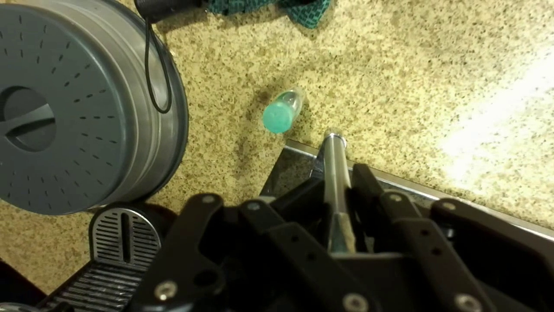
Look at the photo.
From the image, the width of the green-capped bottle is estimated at 2.4 centimetres.
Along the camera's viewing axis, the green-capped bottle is 24.4 centimetres out.
